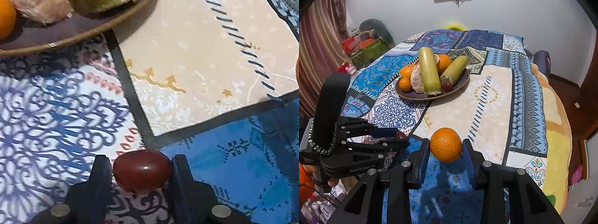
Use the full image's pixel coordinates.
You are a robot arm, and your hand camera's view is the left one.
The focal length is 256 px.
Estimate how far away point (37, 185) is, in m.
0.119
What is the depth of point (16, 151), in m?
0.126
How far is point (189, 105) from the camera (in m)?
0.152
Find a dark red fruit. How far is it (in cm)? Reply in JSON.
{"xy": [142, 169], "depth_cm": 11.4}
